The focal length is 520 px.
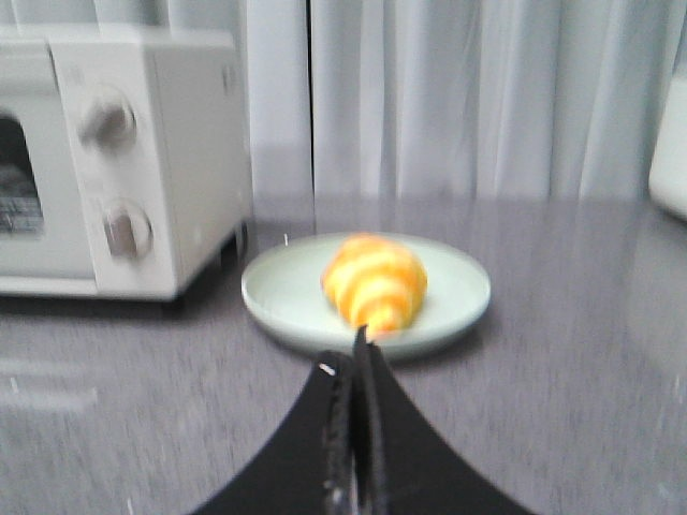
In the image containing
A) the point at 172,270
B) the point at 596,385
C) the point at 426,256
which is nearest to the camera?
the point at 596,385

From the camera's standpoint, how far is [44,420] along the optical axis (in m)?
0.301

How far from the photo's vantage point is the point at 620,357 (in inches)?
14.03

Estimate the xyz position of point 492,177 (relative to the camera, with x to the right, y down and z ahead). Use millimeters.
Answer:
(203, -96, 736)

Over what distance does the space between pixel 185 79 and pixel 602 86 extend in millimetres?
529

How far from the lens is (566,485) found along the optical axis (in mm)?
252

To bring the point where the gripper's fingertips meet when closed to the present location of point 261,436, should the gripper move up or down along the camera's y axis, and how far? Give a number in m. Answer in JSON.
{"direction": "down", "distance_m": 0.071}

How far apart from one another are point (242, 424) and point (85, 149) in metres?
0.217

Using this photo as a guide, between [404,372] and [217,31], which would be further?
[217,31]

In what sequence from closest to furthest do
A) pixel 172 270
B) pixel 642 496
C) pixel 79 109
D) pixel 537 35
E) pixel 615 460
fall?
pixel 642 496 < pixel 615 460 < pixel 79 109 < pixel 172 270 < pixel 537 35

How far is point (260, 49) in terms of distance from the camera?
70.7 centimetres

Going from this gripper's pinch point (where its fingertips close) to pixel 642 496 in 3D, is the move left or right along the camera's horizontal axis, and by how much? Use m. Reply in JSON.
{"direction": "right", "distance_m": 0.136}

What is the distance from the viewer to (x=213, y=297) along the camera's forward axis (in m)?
0.453

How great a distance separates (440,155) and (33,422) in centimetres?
57.9

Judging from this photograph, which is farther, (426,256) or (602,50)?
(602,50)

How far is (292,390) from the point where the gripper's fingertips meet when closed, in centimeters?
21.9

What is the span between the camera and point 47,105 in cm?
36.0

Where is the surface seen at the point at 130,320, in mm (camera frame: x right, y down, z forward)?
(-171, 58, 416)

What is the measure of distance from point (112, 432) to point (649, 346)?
350 millimetres

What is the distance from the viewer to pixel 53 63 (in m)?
0.348

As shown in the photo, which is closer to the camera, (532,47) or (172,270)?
(172,270)

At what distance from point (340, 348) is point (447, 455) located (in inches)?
10.52

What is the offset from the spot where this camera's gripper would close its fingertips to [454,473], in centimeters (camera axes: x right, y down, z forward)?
(1.3, -0.2, -4.8)

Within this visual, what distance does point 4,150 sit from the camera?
378 millimetres

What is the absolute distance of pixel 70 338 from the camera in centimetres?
39.0

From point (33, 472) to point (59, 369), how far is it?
99 millimetres

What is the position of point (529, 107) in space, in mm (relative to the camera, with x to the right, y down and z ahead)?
(240, -182, 695)
